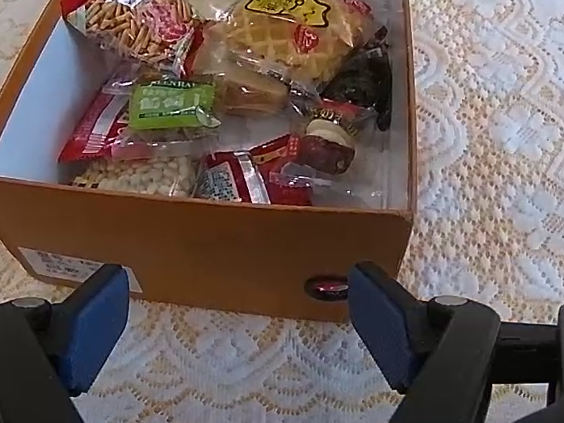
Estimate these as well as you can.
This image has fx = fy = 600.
Q: Looking at a see-through print of this image from the printed side, is the green packet at column 170, row 103 to the right or left of the yellow waffle pack?
A: Left.
Q: If the green packet at column 170, row 103's image x-coordinate (increasing rightward) were mistakenly reported using the yellow waffle pack's, would the value be too small or too large?
A: Too large.
Q: Suppose the image is mirrored top-to-bottom; is the green packet at column 170, row 103 then positioned lower in it than the yellow waffle pack?
A: No.
